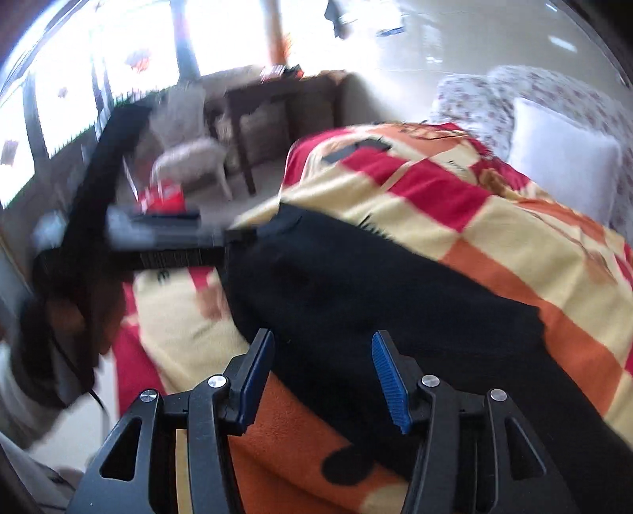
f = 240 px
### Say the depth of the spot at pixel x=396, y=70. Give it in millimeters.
Roughly 1038 mm from the viewpoint.

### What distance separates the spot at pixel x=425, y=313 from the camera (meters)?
It's roughly 0.161 m from the lens.

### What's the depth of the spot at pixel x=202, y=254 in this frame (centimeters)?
That's 12.4 cm.

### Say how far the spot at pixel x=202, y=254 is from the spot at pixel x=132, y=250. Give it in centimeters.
About 4.1 cm apart.

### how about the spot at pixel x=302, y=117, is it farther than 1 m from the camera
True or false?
true

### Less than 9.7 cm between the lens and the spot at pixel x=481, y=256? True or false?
false

